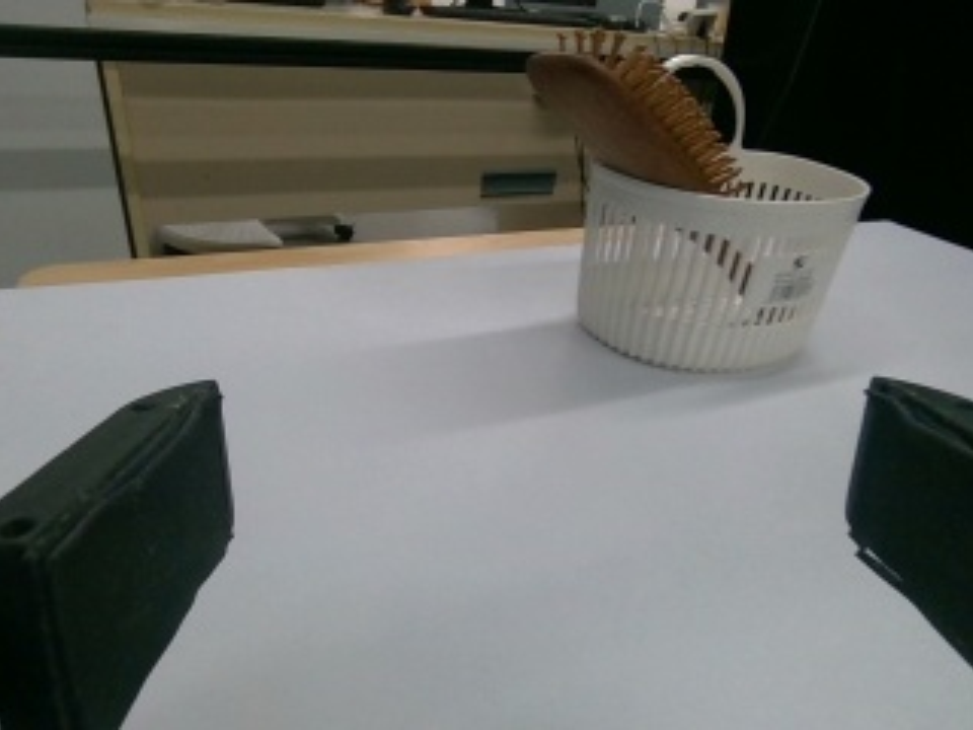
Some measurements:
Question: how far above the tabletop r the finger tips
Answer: 4.5 inches

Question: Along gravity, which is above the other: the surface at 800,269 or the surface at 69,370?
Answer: The surface at 800,269

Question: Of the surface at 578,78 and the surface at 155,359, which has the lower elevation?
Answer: The surface at 155,359

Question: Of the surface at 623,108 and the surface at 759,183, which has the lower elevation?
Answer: The surface at 759,183

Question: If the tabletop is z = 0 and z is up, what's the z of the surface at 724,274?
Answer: 2.5 inches

